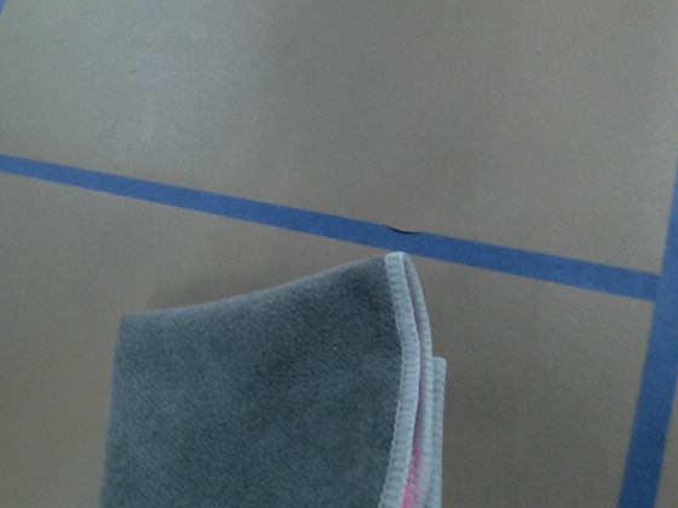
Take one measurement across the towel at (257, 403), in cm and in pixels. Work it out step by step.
Physical size ≈ 13.1 cm
Edge pixels: (111, 403), (442, 403)
Size in the image = 442 − 111 = 331 px
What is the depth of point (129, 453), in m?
0.217
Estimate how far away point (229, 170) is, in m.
0.263
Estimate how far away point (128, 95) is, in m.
0.300
